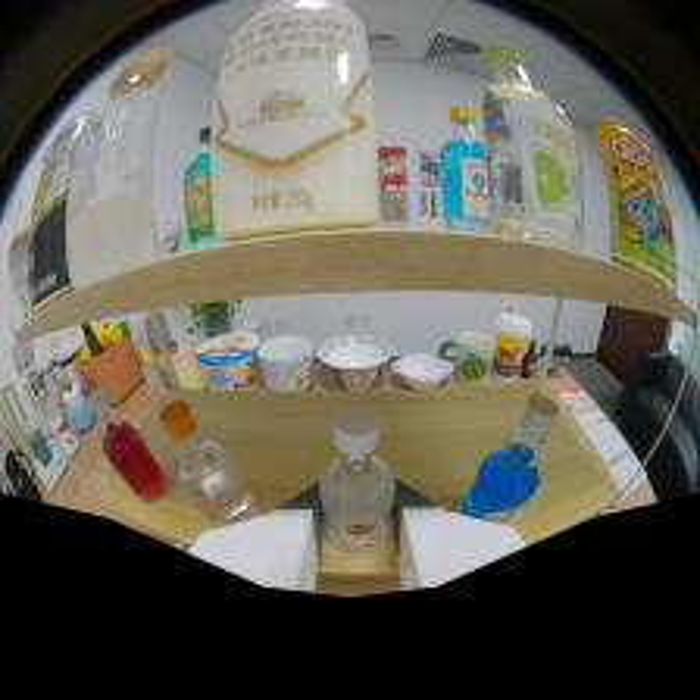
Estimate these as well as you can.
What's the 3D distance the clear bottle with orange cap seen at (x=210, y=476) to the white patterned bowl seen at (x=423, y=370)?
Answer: 51.0 centimetres
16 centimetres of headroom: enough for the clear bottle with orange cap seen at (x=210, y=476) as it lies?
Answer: yes
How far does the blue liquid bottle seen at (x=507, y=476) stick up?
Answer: 9.9 centimetres
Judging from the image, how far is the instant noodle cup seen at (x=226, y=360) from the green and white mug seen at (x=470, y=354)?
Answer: 49.3 centimetres
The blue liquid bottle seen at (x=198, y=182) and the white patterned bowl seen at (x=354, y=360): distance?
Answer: 45.9 centimetres
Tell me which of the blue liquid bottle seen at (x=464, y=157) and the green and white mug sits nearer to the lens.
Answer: the blue liquid bottle
